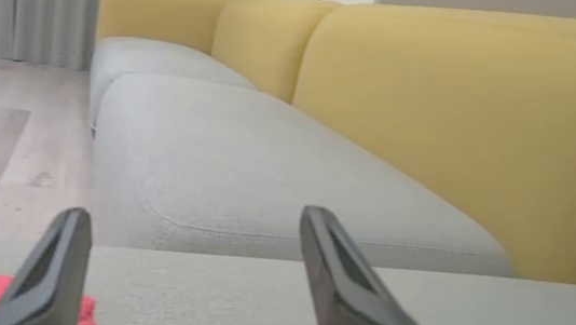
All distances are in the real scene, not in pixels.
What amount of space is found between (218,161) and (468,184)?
1.487ft

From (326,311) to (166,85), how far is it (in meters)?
1.328

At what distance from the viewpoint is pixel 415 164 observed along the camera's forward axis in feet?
3.651

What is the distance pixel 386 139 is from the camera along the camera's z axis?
1234 mm

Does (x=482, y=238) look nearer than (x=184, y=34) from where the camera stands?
Yes

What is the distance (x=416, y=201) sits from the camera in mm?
868

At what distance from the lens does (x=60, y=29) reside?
3331 millimetres

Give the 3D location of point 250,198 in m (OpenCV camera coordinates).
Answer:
(-0.050, 0.047, 0.697)

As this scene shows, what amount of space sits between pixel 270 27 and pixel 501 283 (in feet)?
5.227

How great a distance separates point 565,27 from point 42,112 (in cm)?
196.8

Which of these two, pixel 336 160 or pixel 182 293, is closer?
pixel 182 293

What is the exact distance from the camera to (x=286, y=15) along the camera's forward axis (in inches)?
73.91

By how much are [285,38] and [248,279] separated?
1.500 meters

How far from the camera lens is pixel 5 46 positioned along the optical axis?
322.8cm

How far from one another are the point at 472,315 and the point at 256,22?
186.5 centimetres

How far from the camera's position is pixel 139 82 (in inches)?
54.22

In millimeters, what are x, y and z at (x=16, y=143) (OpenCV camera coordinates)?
(-944, -72, 1720)

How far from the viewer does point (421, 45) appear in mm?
1195

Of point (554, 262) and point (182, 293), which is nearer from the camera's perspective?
point (182, 293)

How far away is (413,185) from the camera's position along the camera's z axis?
0.974m

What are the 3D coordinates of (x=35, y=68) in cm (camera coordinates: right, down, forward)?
(-156.5, -59.3, 309.3)

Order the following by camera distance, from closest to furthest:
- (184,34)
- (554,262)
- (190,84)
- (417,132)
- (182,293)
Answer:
(182,293) → (554,262) → (417,132) → (190,84) → (184,34)

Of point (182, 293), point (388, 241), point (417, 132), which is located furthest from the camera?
point (417, 132)
